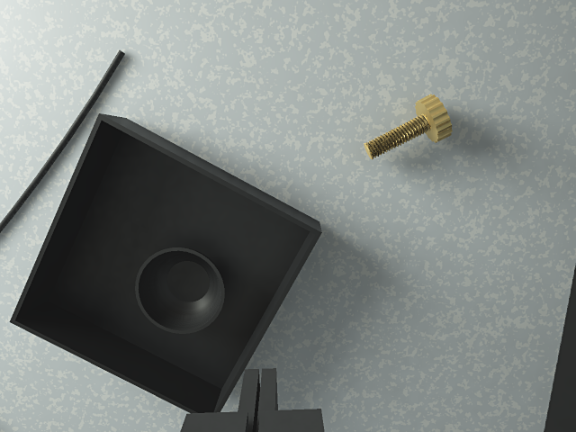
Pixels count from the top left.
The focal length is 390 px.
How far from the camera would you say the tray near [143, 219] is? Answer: 37 centimeters
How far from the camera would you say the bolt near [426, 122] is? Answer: 32 centimeters
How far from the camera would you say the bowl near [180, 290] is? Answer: 37 centimeters
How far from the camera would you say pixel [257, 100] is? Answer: 35 centimeters
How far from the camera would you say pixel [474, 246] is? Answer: 36 centimeters
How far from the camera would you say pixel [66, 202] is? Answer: 32 centimeters
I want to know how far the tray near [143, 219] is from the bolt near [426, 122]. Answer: 27 centimeters
